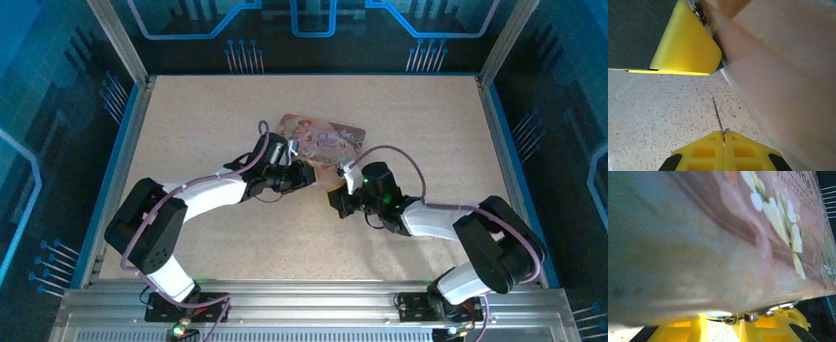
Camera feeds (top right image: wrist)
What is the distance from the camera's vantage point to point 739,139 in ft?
0.257

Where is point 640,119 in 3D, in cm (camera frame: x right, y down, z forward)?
(-13.9, 5.4, 23.2)

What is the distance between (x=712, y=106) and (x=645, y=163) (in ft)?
0.394

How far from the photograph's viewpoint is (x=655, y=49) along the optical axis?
0.208 ft

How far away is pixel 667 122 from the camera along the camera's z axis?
0.671 feet

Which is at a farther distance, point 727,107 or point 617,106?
point 617,106

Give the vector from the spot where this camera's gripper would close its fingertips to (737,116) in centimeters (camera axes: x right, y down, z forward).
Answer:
(1.6, 0.1, 7.3)

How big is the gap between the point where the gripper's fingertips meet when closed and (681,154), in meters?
0.035

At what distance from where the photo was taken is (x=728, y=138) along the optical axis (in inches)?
3.14

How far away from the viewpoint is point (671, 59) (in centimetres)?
6.8

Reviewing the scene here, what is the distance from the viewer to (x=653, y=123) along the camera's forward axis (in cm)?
21.5

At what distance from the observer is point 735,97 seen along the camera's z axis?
17.8 centimetres

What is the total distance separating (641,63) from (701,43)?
32 mm

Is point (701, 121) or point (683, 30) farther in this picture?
point (701, 121)

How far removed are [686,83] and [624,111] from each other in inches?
5.55

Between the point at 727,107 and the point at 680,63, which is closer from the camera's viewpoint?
the point at 680,63

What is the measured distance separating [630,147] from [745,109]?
187 millimetres

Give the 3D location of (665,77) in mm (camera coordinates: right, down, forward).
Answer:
(-105, -17, 254)

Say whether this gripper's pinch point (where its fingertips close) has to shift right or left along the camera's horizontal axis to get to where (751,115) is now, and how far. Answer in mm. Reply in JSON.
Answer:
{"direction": "right", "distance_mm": 31}

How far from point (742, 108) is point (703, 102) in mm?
57

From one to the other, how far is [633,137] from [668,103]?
0.256 ft

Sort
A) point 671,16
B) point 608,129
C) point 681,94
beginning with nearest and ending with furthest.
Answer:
point 671,16 < point 681,94 < point 608,129

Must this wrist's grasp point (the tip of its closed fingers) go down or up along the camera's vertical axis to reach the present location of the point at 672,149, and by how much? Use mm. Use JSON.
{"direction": "down", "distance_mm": 47}

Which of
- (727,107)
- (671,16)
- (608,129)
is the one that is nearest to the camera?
(671,16)

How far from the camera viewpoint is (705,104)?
0.628ft

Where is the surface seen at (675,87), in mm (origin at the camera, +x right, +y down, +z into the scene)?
(-77, 1, 231)

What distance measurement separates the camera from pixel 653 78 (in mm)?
267
